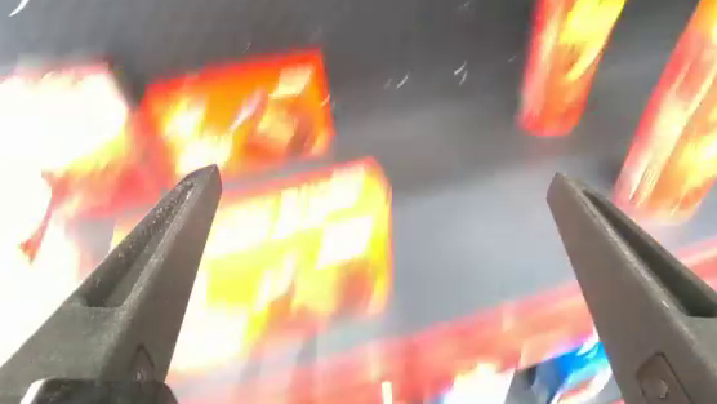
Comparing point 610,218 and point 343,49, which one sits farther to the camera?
point 343,49

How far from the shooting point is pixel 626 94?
544 mm

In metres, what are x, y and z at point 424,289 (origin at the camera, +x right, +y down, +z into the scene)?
(0.050, 0.066, 0.323)

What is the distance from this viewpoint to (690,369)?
67 millimetres

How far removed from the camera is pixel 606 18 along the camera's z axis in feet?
1.32

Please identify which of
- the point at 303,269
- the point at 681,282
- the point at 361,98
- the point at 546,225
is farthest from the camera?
the point at 361,98

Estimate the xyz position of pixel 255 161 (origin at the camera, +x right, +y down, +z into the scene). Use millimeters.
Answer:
(-107, -42, 449)

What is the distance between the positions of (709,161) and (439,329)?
0.25m

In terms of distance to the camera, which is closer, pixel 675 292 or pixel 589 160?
pixel 675 292

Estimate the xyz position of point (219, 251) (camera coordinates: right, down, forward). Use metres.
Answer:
(-0.078, 0.027, 0.240)

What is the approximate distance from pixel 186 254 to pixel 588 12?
1.423 feet

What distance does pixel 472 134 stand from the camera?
475 millimetres

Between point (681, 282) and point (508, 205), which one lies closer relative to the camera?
point (681, 282)

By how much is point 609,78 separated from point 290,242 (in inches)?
20.67

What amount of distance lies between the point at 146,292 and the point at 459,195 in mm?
351

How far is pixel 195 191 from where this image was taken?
10.4cm

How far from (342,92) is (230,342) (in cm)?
29.8

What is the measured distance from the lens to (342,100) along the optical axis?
0.49 m

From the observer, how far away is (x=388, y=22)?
0.45 meters

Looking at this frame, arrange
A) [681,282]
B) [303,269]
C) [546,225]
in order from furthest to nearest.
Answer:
1. [546,225]
2. [303,269]
3. [681,282]

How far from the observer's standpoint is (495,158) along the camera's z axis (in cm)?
44.4

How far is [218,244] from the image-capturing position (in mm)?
241

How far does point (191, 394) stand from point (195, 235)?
0.22 m
